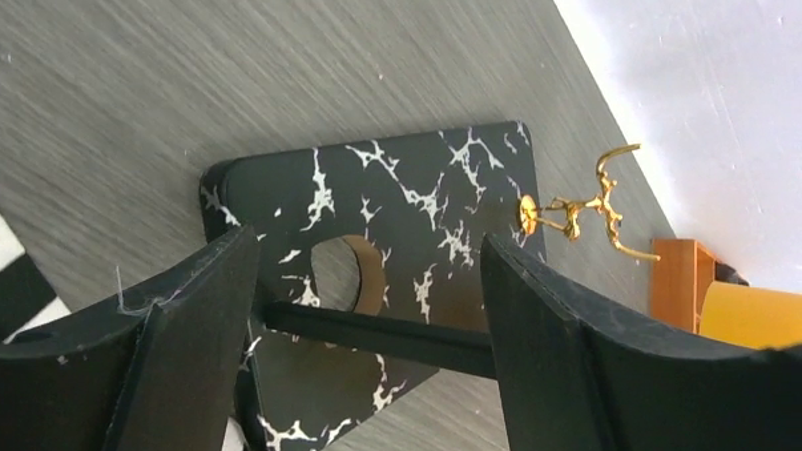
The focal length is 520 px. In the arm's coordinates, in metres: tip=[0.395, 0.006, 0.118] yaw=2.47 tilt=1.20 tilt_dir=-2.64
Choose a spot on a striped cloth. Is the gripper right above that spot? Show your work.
Striped cloth: at (1, 297)
Where the gripper would land: (195, 247)
Error right in the image ~ -0.068 m
Error up in the image ~ -0.018 m
Image right, in the arm's axes = (cos(yaw), sin(yaw)) = (cos(2.47), sin(2.47)) = (-0.783, 0.622)
Image up, in the arm's axes = (-sin(yaw), cos(yaw)) = (-0.622, -0.783)
Move = error right * image right + error up * image up = -0.068 * (-0.783, 0.622) + (-0.018) * (-0.622, -0.783) = (0.064, -0.028) m
New position = tip + move = (0.395, 0.006) + (0.064, -0.028) = (0.459, -0.022) m
Length of the move = sqrt(0.064**2 + (-0.028)**2) = 0.070 m
Lined up (within 0.02 m)? 0.070 >= 0.02, so no
